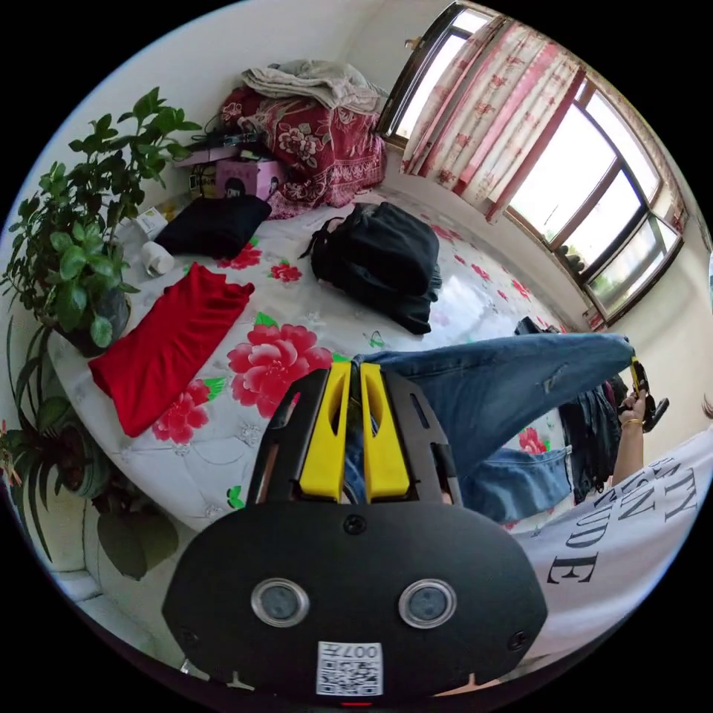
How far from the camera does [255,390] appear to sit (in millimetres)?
312

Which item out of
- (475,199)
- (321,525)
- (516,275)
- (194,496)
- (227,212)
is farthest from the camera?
(516,275)

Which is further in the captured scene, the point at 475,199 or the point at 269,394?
the point at 475,199

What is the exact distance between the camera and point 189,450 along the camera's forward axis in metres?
0.228

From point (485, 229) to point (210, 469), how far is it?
6.331ft

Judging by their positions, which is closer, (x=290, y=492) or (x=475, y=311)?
(x=290, y=492)

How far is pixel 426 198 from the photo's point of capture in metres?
1.198

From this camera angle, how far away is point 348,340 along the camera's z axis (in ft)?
1.376

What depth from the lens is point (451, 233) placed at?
113.9cm

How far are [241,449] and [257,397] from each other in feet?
0.280

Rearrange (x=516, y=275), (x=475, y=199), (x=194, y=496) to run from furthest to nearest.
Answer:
(x=516, y=275) → (x=475, y=199) → (x=194, y=496)

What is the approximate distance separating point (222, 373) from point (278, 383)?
9.9cm

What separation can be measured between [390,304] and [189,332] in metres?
0.426

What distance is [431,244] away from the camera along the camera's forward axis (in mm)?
473

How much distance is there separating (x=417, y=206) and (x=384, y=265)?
48.16 inches

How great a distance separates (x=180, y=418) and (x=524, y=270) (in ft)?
7.149

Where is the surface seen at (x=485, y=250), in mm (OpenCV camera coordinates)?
(950, -841, 1263)

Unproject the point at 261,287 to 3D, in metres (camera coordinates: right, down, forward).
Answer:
(-0.214, -0.165, 0.413)

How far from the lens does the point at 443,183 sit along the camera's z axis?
1.029m

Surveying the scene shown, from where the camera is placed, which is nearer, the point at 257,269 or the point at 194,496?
the point at 194,496

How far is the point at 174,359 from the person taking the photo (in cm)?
26.6

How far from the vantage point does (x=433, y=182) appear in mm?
1079

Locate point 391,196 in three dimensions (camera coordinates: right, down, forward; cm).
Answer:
(22.8, -114.0, 115.6)
